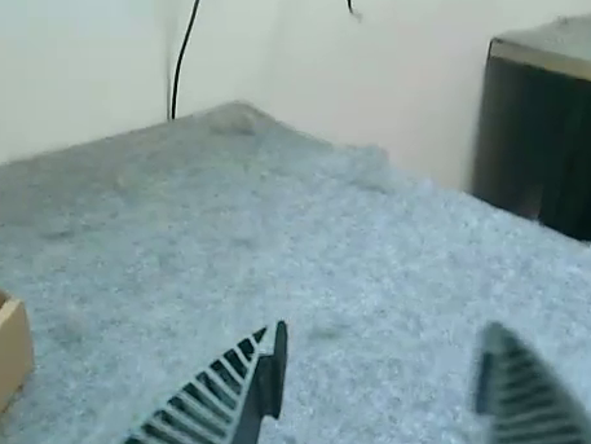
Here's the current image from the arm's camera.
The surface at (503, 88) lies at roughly 1061 millimetres from the camera.
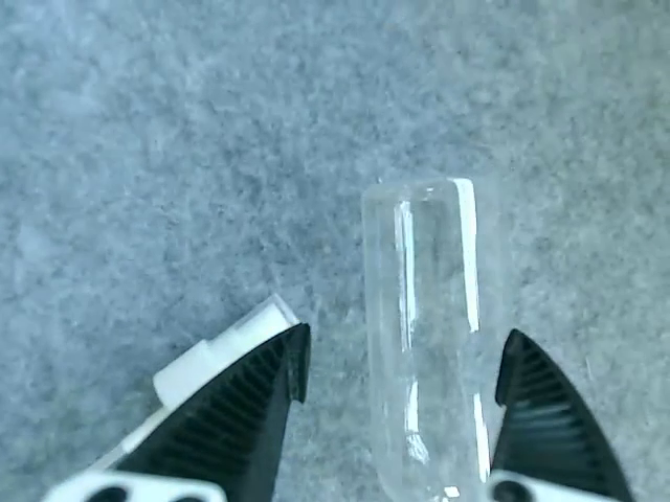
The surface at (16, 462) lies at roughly 134 millimetres from the camera.
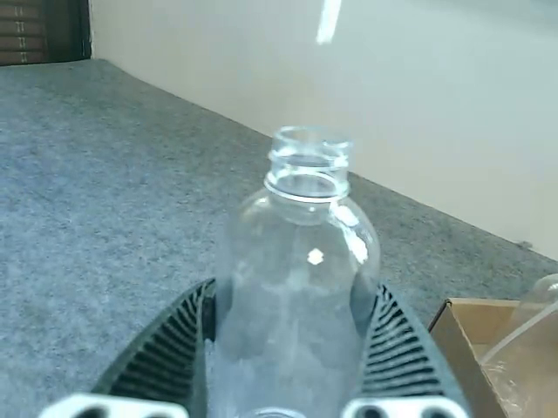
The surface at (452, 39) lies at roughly 394 millimetres from the camera.
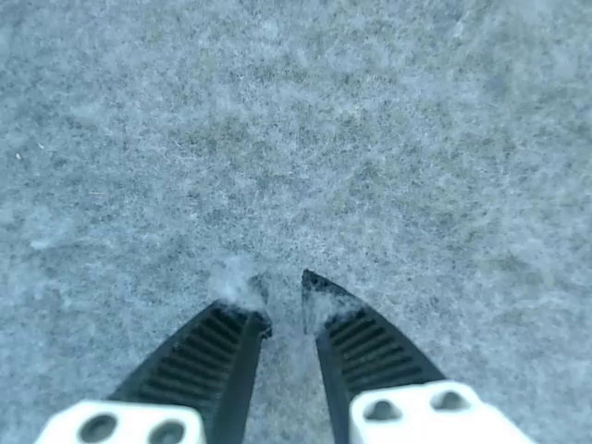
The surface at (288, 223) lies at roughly 135 millimetres from the camera.
